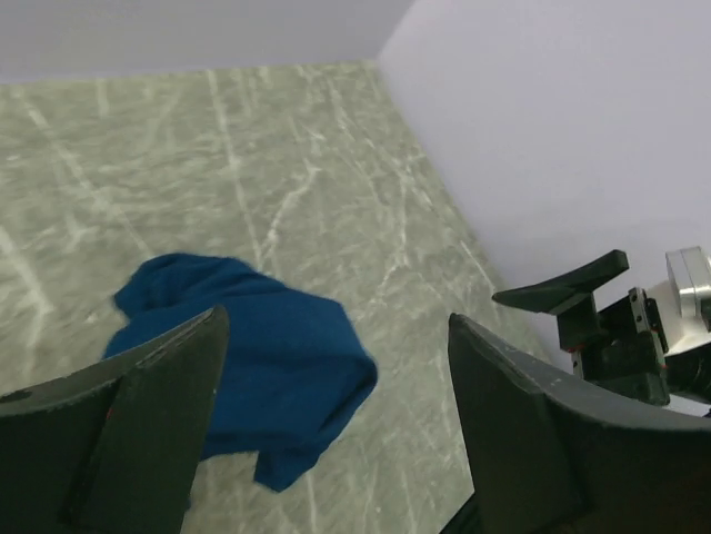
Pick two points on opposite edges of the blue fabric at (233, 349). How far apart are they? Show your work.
Physical span ≈ 27.4 cm
Edge pixels: (138, 270), (337, 436)
Apparent span = √((337 - 138)² + (436 - 270)²) = 259 px
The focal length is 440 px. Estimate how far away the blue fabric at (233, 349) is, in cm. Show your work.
Depth = focal length × physical span / apparent span = 440 × 27.4 / 259 = 46.5 cm
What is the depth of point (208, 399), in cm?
13.0
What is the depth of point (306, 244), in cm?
60.0
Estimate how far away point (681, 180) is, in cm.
56.4
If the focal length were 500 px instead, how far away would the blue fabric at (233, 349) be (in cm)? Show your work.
Depth = focal length × physical span / apparent span = 500 × 27.4 / 259 = 52.9 cm
